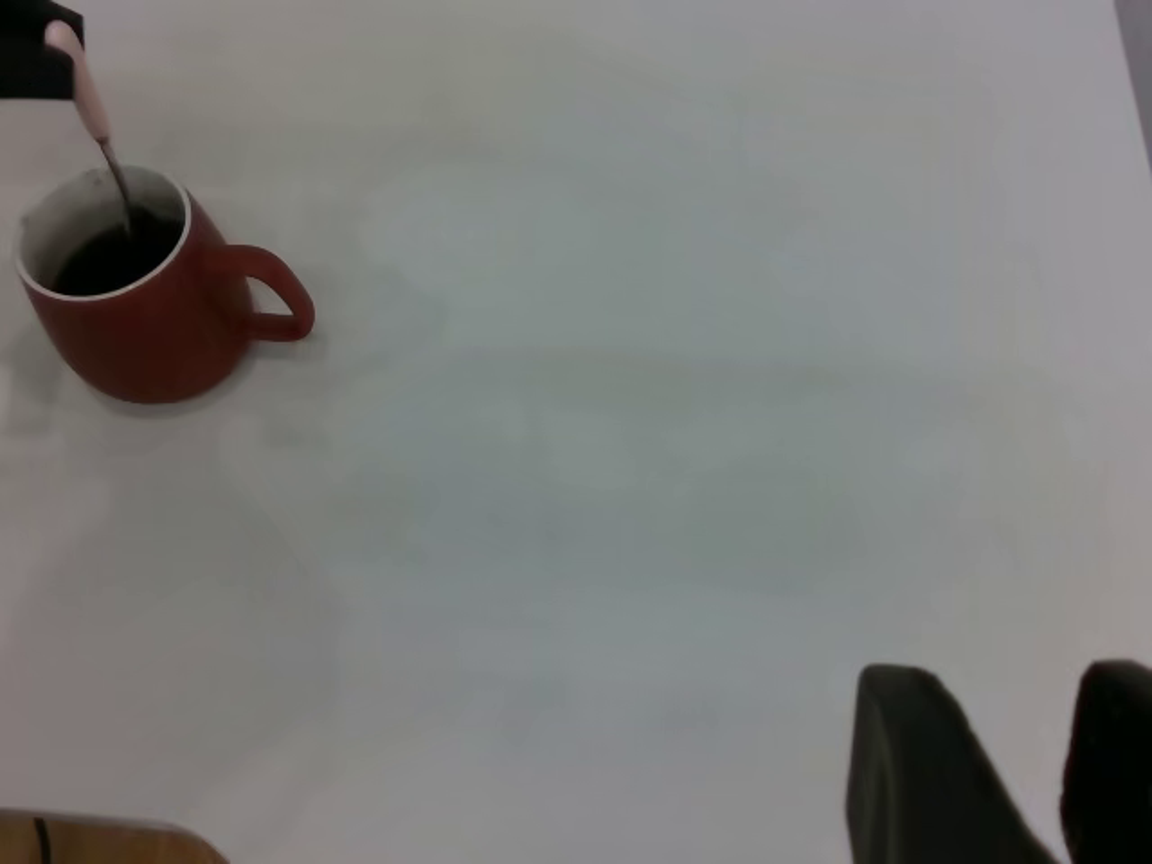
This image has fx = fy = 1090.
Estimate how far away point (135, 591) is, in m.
0.519
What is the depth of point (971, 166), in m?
0.656
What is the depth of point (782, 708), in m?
0.492
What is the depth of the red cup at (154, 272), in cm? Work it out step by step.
True size: about 11.8 cm
Endpoints: (96, 169), (217, 384)
Size in the image = sqrt((217 - 96)^2 + (384 - 169)^2) = 247 px
Distance from the camera = focal length * true size / size in the image = 1090 * 11.8 / 247 = 52.1 cm
